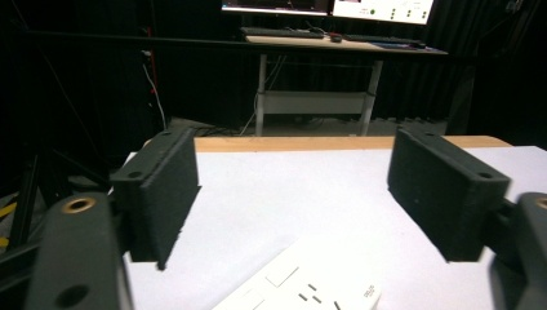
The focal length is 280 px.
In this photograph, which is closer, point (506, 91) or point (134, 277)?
point (134, 277)

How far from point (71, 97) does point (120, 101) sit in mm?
220

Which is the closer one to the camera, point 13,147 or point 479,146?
point 479,146

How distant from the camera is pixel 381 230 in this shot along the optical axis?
1.092 feet

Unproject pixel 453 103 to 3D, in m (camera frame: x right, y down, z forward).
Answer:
(0.948, -0.271, 1.467)

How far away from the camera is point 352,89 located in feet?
7.060

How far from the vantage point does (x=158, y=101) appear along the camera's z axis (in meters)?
1.802

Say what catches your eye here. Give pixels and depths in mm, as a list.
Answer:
- keyboard (280,32): 1458 mm

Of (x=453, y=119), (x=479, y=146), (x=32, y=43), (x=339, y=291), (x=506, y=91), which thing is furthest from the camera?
(x=453, y=119)

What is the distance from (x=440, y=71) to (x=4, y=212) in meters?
3.005

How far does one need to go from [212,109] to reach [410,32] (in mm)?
1440

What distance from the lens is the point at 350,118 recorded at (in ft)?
7.779

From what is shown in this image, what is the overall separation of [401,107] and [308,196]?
2416 mm

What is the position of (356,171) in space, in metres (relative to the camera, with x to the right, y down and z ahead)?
(0.135, 0.025, 0.455)

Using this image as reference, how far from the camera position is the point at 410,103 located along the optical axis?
2.492 m

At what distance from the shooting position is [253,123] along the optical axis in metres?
2.039

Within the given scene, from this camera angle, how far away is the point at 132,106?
1.421 metres

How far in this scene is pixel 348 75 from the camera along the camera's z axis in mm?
2095
